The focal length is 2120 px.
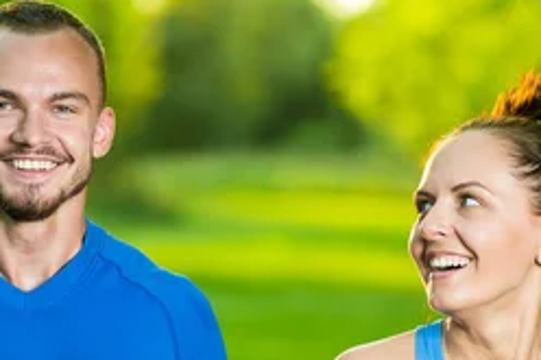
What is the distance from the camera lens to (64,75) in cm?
424

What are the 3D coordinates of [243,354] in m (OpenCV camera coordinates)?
(-0.39, 2.47, 29.93)

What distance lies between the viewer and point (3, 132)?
13.7 ft

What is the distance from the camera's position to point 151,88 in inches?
2761

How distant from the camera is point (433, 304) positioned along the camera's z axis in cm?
427

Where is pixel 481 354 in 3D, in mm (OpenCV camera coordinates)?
(441, 365, 4425)

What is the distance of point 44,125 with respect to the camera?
4.17 metres

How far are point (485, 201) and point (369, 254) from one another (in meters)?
51.6

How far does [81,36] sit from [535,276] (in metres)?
1.06

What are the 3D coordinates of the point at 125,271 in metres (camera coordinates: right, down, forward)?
(-0.30, 0.19, 4.32)

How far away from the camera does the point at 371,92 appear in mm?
51932

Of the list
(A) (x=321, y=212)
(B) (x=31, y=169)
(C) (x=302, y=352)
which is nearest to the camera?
(B) (x=31, y=169)

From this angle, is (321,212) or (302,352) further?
(321,212)

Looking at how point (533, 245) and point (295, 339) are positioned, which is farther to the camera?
point (295, 339)

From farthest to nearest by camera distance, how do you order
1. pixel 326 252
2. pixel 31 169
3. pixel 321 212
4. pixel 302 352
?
pixel 321 212 → pixel 326 252 → pixel 302 352 → pixel 31 169

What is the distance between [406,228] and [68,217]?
2604 inches

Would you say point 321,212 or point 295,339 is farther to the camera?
point 321,212

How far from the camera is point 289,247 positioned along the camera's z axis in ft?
189

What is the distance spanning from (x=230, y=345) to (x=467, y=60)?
1007cm

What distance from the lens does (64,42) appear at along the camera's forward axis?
168 inches

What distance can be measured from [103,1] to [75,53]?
55972 mm

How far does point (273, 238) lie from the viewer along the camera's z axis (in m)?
61.4

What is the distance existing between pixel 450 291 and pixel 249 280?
41.2 meters
